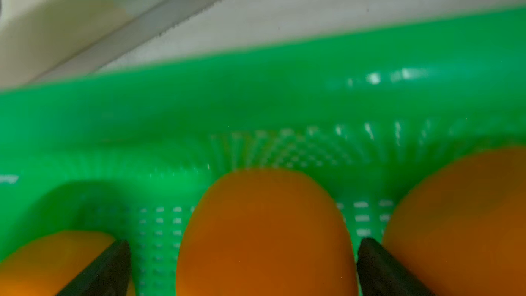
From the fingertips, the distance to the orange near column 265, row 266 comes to 1.2 centimetres.
